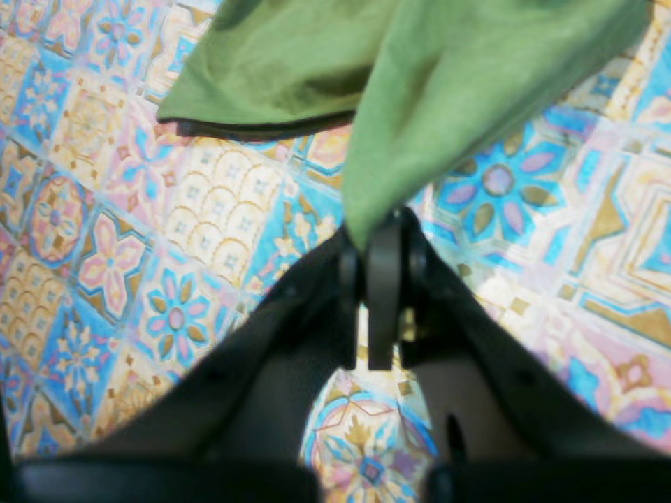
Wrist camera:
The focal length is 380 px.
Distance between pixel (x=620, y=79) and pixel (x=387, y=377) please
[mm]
Approximately 199 mm.
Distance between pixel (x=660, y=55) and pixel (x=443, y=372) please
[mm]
Approximately 198 mm.
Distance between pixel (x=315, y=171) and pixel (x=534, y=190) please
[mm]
Approximately 135 mm.
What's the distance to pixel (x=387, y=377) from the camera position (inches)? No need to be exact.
Approximately 9 in.
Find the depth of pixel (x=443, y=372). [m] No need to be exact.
Approximately 0.08 m.
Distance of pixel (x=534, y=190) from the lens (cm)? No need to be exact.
Approximately 19 cm.
